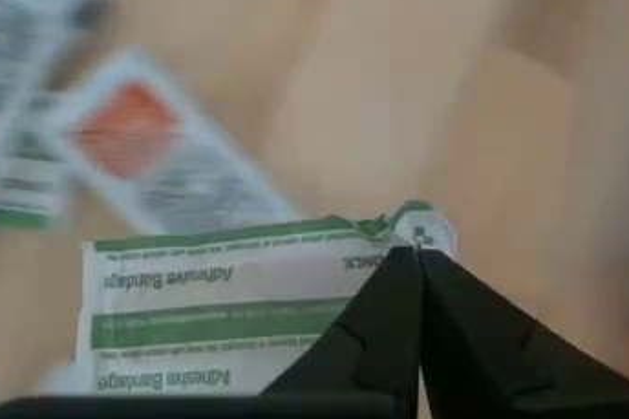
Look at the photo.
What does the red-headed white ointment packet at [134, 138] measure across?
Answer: 3.3 cm or so.
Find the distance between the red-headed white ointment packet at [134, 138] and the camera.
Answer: I'd estimate 15.1 cm.
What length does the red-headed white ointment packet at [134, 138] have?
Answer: close to 5.1 cm
